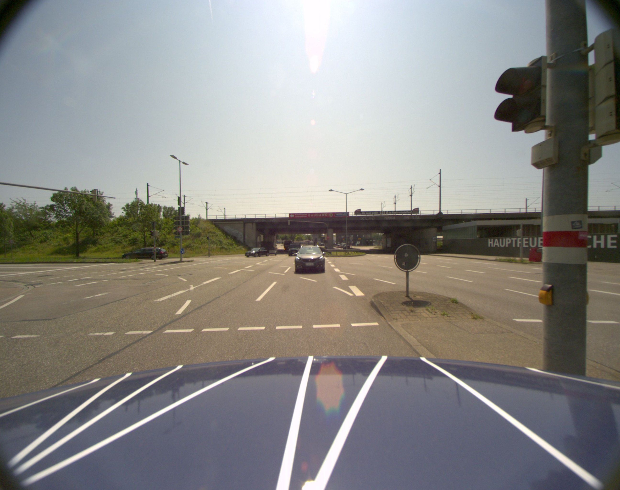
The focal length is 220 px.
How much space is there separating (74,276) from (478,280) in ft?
74.9

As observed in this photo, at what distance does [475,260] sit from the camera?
25108 millimetres

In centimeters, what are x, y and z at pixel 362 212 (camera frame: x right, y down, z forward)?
(992, -671, 4206)

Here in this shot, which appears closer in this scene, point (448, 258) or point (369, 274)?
point (369, 274)

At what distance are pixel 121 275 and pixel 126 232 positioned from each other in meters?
37.8

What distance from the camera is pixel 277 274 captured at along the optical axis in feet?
41.8

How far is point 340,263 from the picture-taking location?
61.5ft

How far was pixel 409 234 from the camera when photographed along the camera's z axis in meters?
51.2

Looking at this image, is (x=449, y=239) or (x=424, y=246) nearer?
(x=449, y=239)

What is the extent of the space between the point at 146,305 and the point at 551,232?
8849 mm

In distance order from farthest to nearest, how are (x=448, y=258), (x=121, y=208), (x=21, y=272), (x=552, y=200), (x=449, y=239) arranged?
(x=449, y=239) → (x=121, y=208) → (x=448, y=258) → (x=21, y=272) → (x=552, y=200)

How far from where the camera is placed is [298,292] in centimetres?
770

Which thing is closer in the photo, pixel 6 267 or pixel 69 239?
pixel 6 267

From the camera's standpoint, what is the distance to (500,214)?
39.2 metres

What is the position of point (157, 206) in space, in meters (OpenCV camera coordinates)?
(-23.04, -6.16, 32.70)

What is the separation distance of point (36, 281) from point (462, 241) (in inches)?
1777

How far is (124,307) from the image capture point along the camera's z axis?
6.56 metres

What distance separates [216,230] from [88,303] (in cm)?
3905

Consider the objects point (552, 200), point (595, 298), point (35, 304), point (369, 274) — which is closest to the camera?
point (552, 200)

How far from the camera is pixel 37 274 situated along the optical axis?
15.0 metres

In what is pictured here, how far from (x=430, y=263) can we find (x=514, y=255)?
14574 millimetres

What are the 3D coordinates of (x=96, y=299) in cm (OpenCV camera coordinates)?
(-756, 182, 765)

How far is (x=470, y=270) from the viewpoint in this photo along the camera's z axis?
47.3 feet
